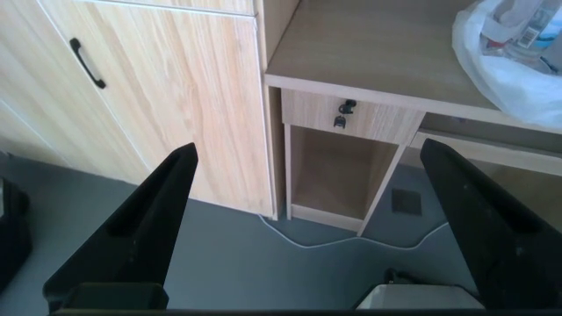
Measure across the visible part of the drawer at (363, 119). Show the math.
Real size ≈ 29.2 cm
Edges: (283, 106), (417, 128)
Size in pixels = sqrt((417 - 283)^2 + (128 - 106)^2) = 136 px
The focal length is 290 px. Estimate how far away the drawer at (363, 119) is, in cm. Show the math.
Depth = focal length * real size / size in pixels = 290 * 29.2 / 136 = 62.3 cm
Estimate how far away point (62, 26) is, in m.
0.594
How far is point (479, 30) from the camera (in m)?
0.518
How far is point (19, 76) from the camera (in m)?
0.764
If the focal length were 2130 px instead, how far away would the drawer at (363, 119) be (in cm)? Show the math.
Depth = focal length * real size / size in pixels = 2130 * 29.2 / 136 = 457.3 cm
